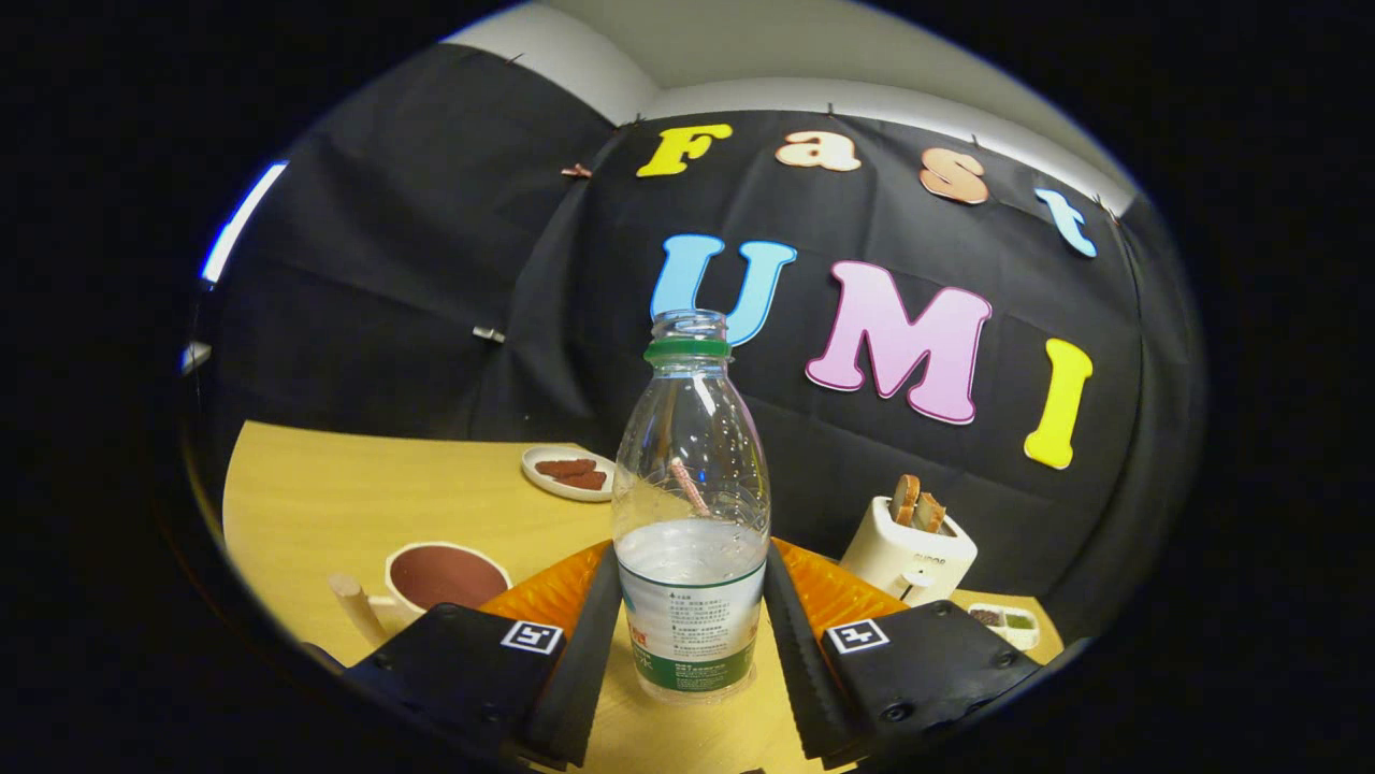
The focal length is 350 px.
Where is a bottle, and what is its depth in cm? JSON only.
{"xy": [692, 516], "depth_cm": 10.6}
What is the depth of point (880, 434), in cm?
58.1
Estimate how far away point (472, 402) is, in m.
1.002
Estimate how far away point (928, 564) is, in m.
0.229
